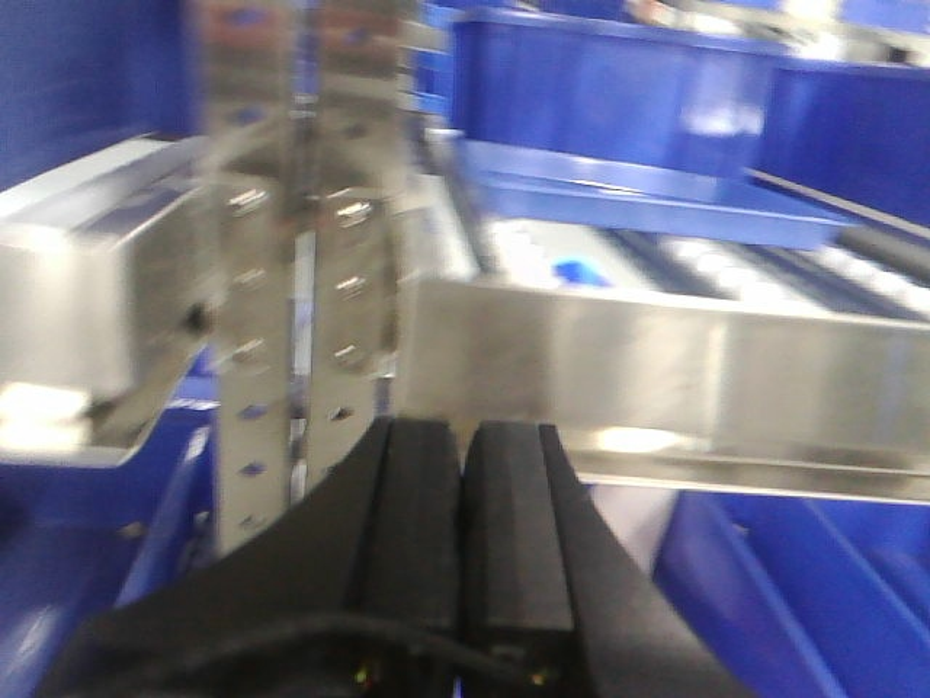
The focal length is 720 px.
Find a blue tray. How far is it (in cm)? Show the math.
Position in the image: (612, 90)
Edges: (455, 70), (765, 112)
Apparent size = sqrt((765 - 455)**2 + (112 - 70)**2) = 313 px
True size ~ 35.5 cm
Depth = focal length * true size / apparent size = 720 * 35.5 / 313 = 81.7 cm
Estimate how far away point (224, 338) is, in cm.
43.6
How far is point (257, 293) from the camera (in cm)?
42.2
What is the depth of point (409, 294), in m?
0.321
